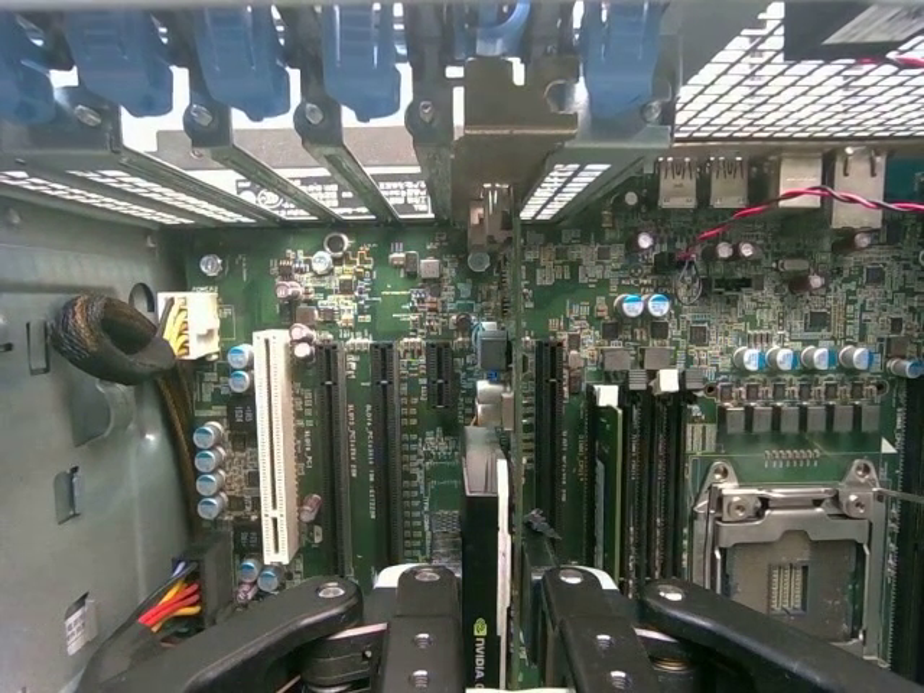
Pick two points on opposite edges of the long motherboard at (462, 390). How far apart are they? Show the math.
Real span ≈ 27.3 cm
Opposite edges: (197, 367), (903, 430)
Span in the image = sqrt((903 - 197)^2 + (430 - 367)^2) = 709 px
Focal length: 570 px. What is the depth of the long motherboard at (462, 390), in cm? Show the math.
Distance from the camera = focal length * real span / span in the image = 570 * 27.3 / 709 = 21.9 cm
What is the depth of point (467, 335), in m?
0.215
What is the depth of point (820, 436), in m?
0.218
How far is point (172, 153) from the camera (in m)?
0.115
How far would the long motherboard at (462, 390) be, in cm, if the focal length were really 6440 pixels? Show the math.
Distance from the camera = focal length * real span / span in the image = 6440 * 27.3 / 709 = 248.0 cm
